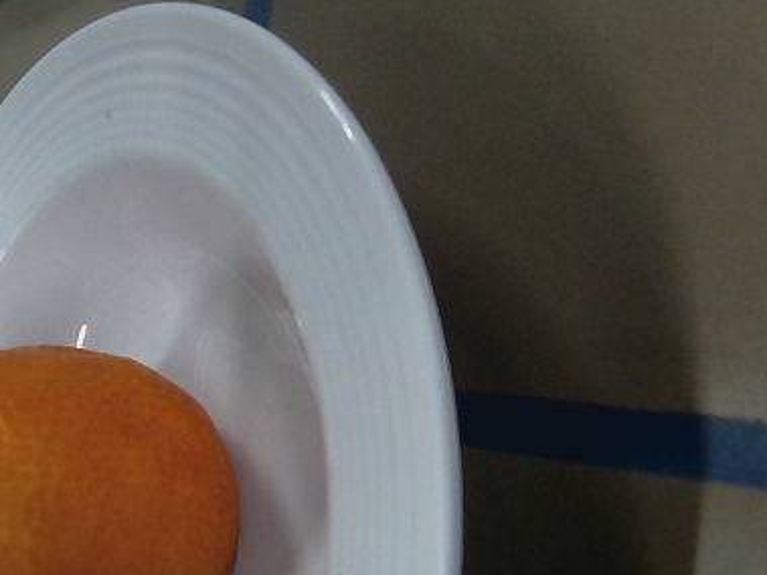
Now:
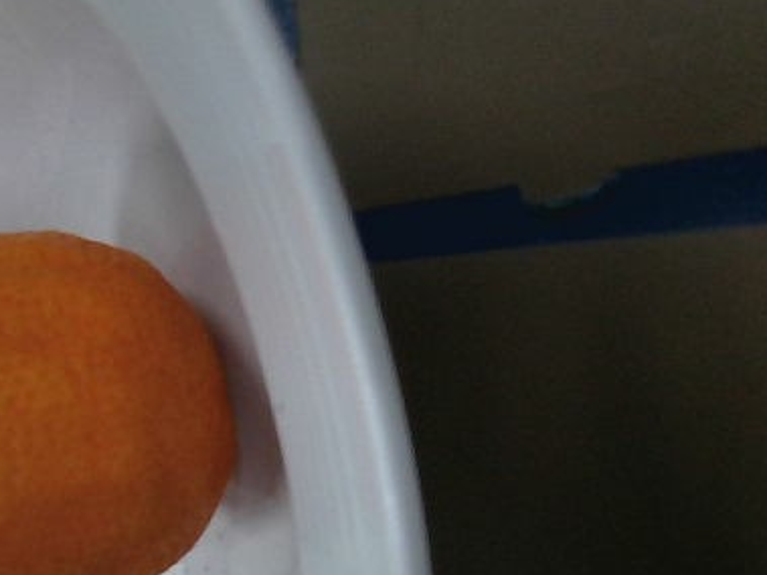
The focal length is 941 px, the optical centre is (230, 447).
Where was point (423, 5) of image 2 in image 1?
hidden
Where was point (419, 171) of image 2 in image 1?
hidden
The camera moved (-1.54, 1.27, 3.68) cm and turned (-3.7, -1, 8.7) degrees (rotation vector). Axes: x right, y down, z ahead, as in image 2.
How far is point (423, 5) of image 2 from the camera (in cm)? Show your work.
Match in image 1: hidden, so can't triangulate
Depth ≈ 15.7 cm
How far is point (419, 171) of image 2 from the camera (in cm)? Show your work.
Match in image 1: hidden, so can't triangulate
Depth ≈ 16.2 cm
